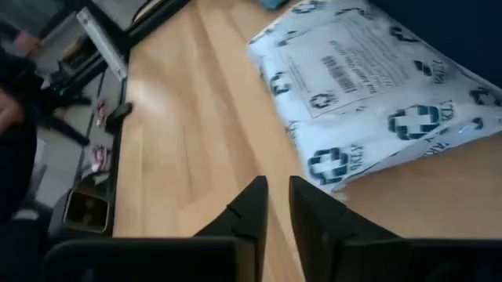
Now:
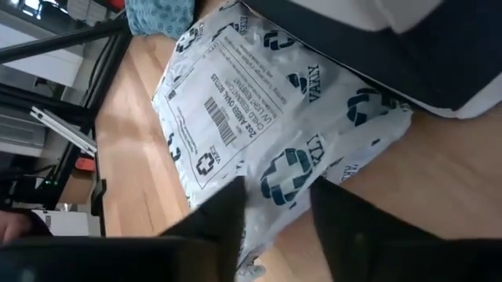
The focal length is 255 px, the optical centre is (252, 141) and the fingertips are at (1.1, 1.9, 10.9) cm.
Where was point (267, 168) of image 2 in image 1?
[393, 113]
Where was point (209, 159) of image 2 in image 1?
[326, 98]
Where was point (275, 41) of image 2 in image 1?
[400, 35]
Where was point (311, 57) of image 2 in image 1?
[436, 55]
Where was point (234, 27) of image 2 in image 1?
[359, 12]
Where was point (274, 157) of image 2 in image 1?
[401, 108]
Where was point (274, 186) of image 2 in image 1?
[401, 126]
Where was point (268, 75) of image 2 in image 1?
[393, 56]
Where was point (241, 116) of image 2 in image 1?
[364, 76]
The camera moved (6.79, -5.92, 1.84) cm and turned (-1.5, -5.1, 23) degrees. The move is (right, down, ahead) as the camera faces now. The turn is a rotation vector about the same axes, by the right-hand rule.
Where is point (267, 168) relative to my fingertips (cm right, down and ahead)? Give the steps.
Match in image 1: (393, 113)
Lens distortion: small
Without the rotation = (393, 113) rotated by (1.5, 5.1, -23) degrees = (399, 44)
Shift in x = 399 - 267 = 132 px
Pixels from centre = 399 - 252 = 147 px
Depth = (focal length × move right - pixels from centre × move ahead) / shift = (255 × 6.79 - 147 × 1.84) / 132 = (1731.45 - 270.48) / 132 = 1460.97 / 132 = 11.1 cm
Right of the camera = (x - centre x) × depth / focal length = (267 - 252) × 11.1 / 255 = 0.7 cm
Down from the camera = (y - centre y) × depth / focal length = (168 - 141) × 11.1 / 255 = 1.2 cm
Offset = (right, down, depth) - fingertips = (0.7, 1.2, 11.1) - (1.1, 1.9, 10.9) = (-0.4, -0.7, 0.2) cm
Would the fingertips close on that exact spot? yes
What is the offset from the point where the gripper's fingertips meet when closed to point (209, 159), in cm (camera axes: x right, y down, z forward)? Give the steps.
Match in image 1: (326, 98)
Lens distortion: small
Without the rotation = (326, 98) rotated by (1.5, 5.1, -23) degrees = (326, 59)
Shift in x = 326 - 209 = 117 px
Pixels from centre = 326 - 252 = 74 px
Depth = (focal length × move right - pixels from centre × move ahead) / shift = (255 × 6.79 - 74 × 1.84) / 117 = (1731.45 - 136.16) / 117 = 1595.29 / 117 = 13.6 cm
Right of the camera = (x - centre x) × depth / focal length = (209 - 252) × 13.6 / 255 = -2.3 cm
Down from the camera = (y - centre y) × depth / focal length = (159 - 141) × 13.6 / 255 = 1.0 cm
Offset = (right, down, depth) - fingertips = (-2.3, 1.0, 13.6) - (1.1, 1.9, 10.9) = (-3.4, -0.9, 2.7) cm
Would the fingertips close on that exact spot? no
